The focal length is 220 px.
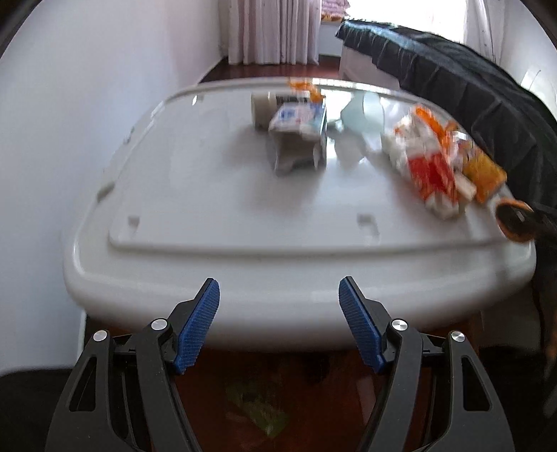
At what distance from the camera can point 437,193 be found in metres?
0.18

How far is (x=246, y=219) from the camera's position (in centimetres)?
19.0

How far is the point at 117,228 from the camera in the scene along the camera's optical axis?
183mm

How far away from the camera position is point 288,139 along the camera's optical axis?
207 mm

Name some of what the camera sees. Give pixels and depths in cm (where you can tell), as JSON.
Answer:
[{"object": "white wall", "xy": [65, 121]}, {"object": "orange trash bag", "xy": [264, 406], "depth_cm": 31.0}, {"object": "red-and-white wrapper", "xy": [432, 175], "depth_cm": 17.9}, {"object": "blue-and-white carton", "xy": [300, 135], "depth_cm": 20.2}]

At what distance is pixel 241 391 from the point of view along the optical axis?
327 mm

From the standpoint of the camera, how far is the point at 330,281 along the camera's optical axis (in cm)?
15.8

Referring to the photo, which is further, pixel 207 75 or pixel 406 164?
pixel 207 75

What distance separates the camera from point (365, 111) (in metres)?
0.23

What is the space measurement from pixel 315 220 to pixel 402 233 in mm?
85

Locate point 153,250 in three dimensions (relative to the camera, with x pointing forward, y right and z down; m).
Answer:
(0.171, -0.111, 0.021)

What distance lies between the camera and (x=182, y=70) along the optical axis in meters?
0.88

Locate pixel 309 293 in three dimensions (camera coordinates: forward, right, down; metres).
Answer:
(0.150, 0.022, 0.048)

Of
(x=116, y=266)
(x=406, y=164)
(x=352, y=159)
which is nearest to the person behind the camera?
(x=116, y=266)

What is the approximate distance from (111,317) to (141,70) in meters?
0.85

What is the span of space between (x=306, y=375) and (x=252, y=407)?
0.416ft

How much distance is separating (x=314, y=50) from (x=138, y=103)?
168.2cm

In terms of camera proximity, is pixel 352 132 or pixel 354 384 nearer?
pixel 352 132
